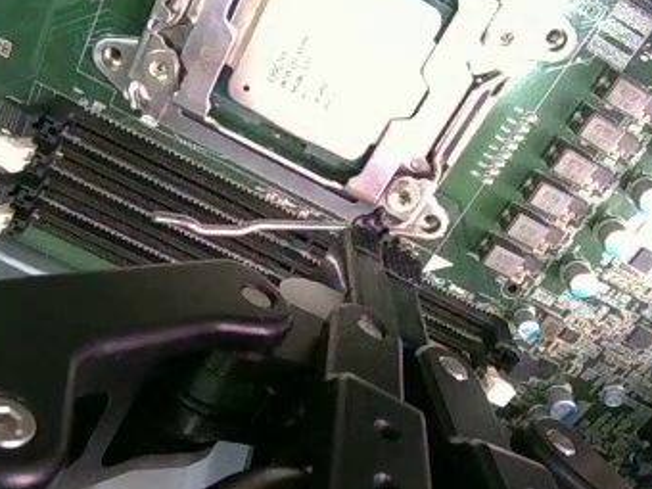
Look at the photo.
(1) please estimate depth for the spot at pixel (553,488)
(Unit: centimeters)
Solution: around 9.7 cm
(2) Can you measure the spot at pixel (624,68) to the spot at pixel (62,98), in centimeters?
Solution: around 14.2 cm
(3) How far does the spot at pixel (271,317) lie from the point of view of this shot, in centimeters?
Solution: around 10.8 cm
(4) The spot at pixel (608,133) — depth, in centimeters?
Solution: around 19.3 cm
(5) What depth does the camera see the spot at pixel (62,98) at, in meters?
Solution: around 0.198 m
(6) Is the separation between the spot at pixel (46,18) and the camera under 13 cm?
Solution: no
